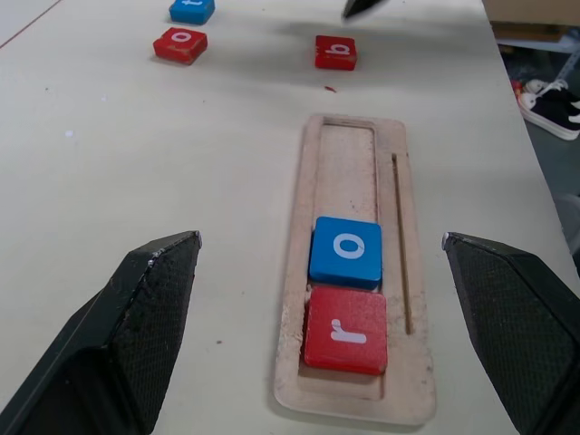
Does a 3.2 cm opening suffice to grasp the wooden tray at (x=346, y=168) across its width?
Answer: No
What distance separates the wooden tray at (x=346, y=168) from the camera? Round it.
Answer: 20 cm
